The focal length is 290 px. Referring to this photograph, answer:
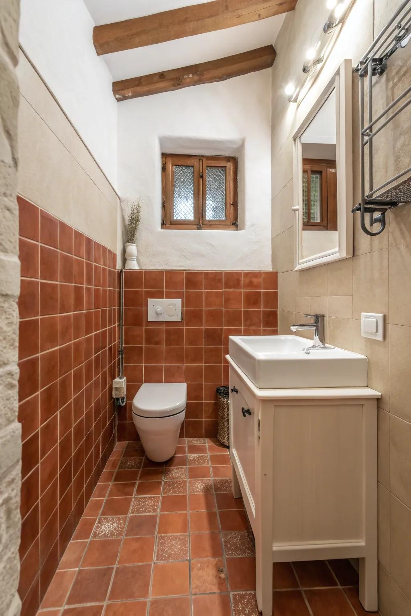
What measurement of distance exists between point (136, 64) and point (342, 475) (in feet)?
8.89

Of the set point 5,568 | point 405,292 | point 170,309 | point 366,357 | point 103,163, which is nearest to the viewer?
point 5,568

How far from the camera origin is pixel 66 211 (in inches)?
51.9

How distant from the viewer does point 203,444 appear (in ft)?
7.26

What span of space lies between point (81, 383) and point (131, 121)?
2042 millimetres

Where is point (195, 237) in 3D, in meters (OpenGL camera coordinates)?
(-0.08, 0.57, -2.33)

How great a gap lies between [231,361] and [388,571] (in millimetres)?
951

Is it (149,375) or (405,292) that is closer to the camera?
(405,292)

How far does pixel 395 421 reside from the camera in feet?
3.13

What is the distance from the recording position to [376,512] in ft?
3.33

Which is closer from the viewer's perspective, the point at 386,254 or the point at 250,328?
the point at 386,254

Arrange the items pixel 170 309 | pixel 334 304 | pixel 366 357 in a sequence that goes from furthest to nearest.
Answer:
pixel 170 309 > pixel 334 304 > pixel 366 357

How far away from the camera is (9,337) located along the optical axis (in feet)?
1.63

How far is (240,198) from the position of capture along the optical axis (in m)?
2.46

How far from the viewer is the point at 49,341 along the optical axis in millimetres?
1145

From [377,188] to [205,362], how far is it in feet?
5.40

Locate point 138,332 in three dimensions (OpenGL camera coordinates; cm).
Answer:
(-53, -19, -226)

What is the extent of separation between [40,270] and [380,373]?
130 cm

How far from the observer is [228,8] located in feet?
5.74

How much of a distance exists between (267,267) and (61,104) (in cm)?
168

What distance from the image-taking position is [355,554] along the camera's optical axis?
3.30 feet

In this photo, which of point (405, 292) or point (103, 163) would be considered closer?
point (405, 292)

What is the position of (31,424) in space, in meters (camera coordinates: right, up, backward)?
(-0.61, -0.41, -1.01)
